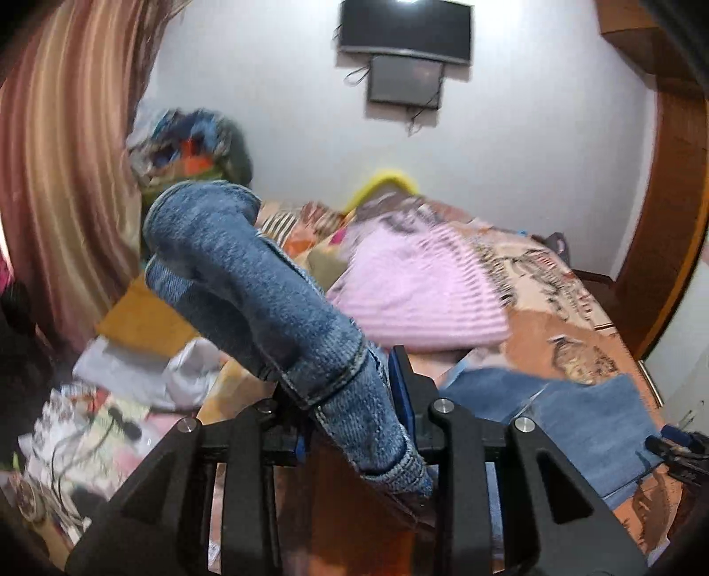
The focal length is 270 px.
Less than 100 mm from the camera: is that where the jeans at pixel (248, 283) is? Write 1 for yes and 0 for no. 1
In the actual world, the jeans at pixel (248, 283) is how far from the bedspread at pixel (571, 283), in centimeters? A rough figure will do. 74 cm
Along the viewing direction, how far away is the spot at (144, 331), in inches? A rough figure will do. 17 in
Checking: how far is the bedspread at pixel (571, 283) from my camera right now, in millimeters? 526 mm
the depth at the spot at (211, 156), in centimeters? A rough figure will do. 127 cm
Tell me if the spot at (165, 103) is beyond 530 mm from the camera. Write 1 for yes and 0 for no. 1
